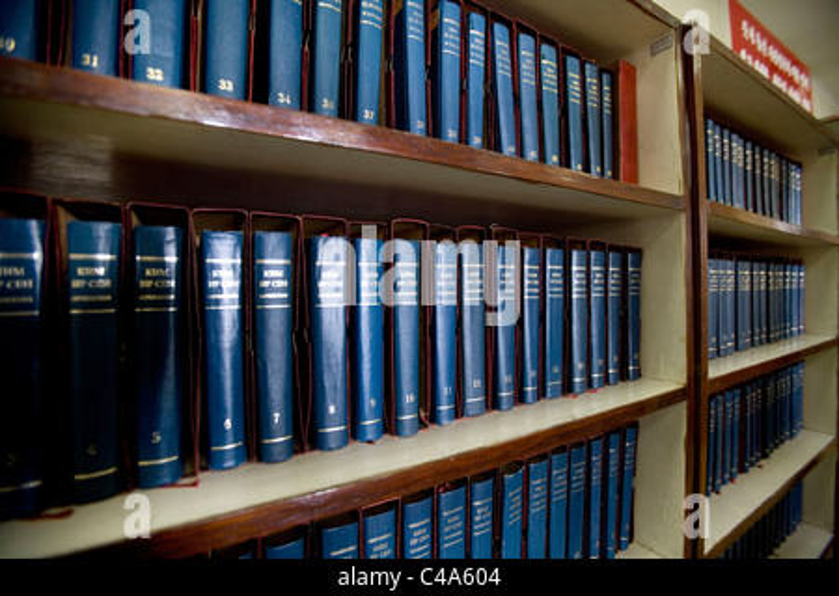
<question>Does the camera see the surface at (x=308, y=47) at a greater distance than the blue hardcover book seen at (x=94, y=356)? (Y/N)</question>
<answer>Y.</answer>
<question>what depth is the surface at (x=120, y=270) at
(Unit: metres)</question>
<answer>0.380m from the camera.</answer>
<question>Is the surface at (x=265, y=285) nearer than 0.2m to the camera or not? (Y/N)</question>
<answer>N.</answer>
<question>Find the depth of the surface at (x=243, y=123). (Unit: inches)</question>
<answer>Looks like 14.2in.</answer>
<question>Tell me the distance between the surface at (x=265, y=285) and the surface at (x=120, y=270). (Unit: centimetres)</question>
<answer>They're about 11.6cm apart.</answer>
